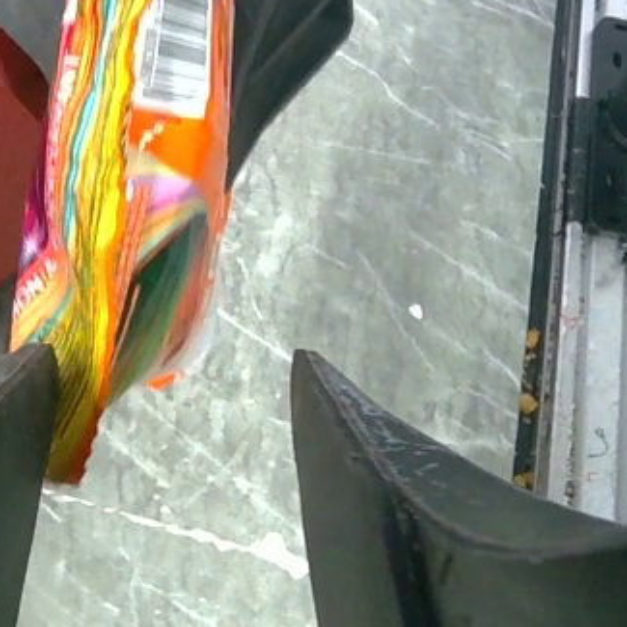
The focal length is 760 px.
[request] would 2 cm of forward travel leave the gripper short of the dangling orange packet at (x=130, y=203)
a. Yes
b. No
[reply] a
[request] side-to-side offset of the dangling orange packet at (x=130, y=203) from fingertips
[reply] 1.7 cm to the left
